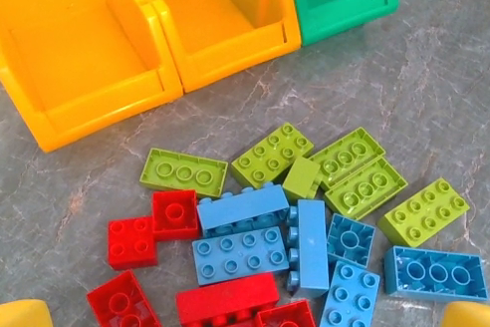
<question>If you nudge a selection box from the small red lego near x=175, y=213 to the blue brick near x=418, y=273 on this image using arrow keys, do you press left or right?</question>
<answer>right</answer>
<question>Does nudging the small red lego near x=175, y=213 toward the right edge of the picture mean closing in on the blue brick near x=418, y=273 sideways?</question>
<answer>yes</answer>
